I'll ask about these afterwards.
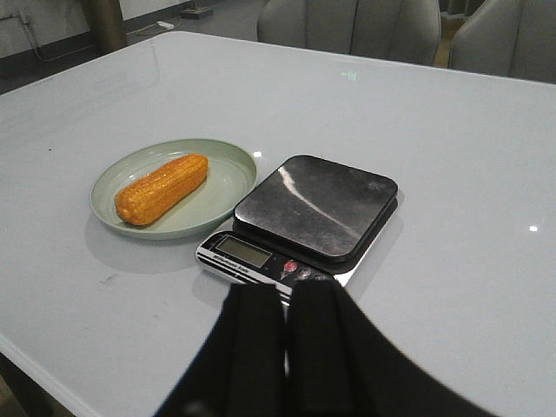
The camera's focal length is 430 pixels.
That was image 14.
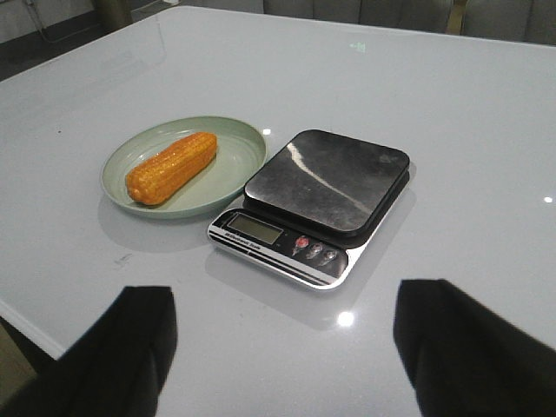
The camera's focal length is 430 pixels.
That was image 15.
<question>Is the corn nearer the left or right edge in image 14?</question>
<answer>Left</answer>
